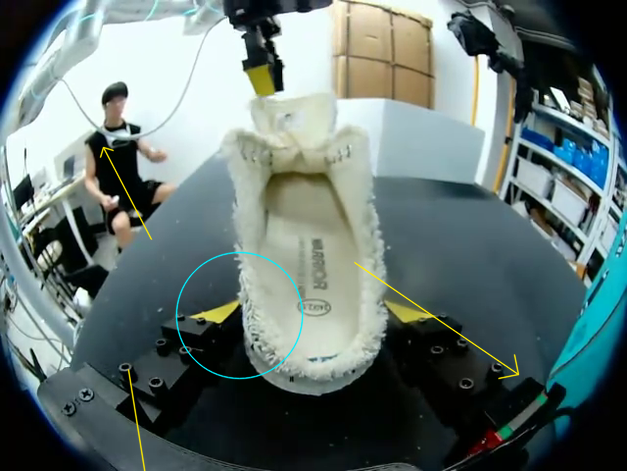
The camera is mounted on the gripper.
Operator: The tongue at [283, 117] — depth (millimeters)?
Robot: 161
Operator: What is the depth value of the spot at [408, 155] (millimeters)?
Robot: 337
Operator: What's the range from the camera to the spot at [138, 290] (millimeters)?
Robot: 126
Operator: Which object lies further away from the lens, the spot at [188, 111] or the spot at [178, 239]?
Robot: spot at [188, 111]
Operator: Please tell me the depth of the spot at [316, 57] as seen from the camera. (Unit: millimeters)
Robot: 1074
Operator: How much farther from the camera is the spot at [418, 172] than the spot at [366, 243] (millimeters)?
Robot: 253
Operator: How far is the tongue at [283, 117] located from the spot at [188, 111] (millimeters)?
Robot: 1585
